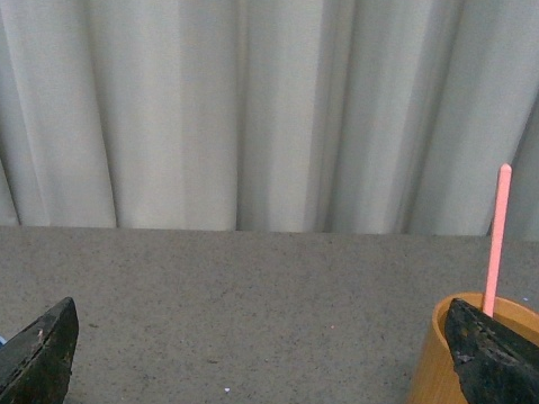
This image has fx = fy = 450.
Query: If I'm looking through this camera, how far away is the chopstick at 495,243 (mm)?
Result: ~315 mm
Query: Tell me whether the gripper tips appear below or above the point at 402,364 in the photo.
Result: above
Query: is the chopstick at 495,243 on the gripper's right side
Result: yes
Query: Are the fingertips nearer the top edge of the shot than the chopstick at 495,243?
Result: no
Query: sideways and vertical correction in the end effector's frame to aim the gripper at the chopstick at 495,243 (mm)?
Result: right 189 mm, down 109 mm
